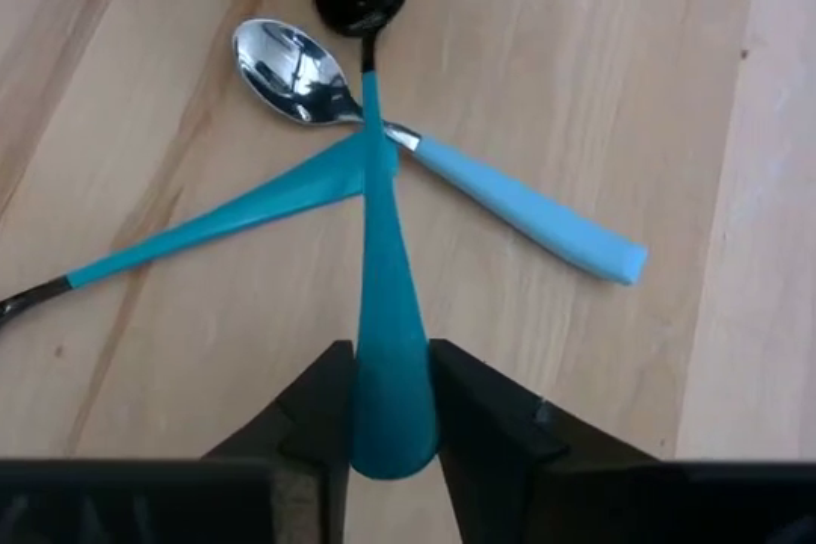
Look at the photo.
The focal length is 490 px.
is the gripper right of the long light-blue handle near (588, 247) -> No.
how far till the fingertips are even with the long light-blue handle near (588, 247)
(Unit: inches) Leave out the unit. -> 2.6
